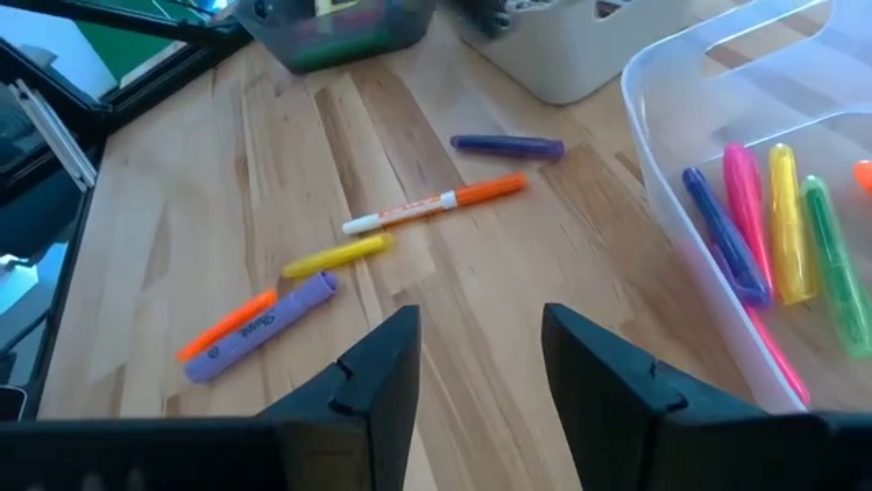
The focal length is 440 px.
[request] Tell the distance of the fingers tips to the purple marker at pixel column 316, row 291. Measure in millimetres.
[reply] 212
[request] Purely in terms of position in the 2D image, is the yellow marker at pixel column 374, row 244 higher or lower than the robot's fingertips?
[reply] higher
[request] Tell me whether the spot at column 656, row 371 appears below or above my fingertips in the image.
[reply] below
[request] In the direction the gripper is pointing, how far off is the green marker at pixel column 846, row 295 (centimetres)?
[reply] 7.3
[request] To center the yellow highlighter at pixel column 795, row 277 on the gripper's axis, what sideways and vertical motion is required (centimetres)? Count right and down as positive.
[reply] (+14.6, +2.6)
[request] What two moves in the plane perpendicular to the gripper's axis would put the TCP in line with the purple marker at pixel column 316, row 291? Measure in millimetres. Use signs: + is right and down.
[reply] (-96, +77)
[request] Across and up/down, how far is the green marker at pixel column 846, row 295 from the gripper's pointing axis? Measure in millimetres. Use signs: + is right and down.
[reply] (+162, +30)
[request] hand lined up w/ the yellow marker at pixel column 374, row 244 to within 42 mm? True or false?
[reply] false
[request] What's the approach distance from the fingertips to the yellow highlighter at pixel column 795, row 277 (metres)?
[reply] 0.083
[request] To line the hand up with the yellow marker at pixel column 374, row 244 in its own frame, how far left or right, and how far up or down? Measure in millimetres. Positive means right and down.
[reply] (-59, +52)
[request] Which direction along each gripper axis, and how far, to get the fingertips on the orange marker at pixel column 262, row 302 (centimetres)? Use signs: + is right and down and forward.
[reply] (-14.2, +9.4, +18.9)
